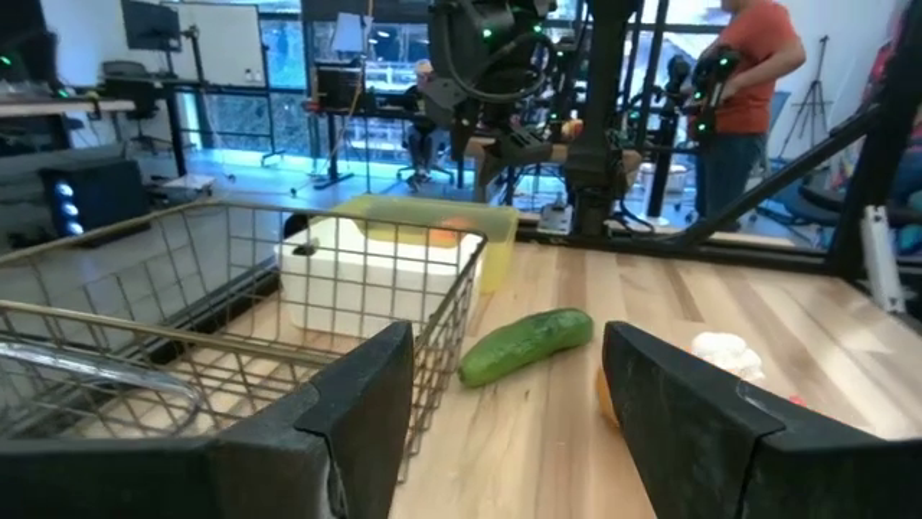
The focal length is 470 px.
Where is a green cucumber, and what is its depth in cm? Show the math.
Pixel: (555, 330)
Opposite edges: (514, 321), (531, 362)
Size in pixels = sqrt((531 - 514)**2 + (362 - 321)**2) = 44 px
Real size ~ 4.0 cm
Distance = focal length * real size / size in pixels = 470 * 4.0 / 44 = 42.7 cm
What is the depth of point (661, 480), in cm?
8.1
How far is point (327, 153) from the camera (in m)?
4.199
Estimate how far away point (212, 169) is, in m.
4.090
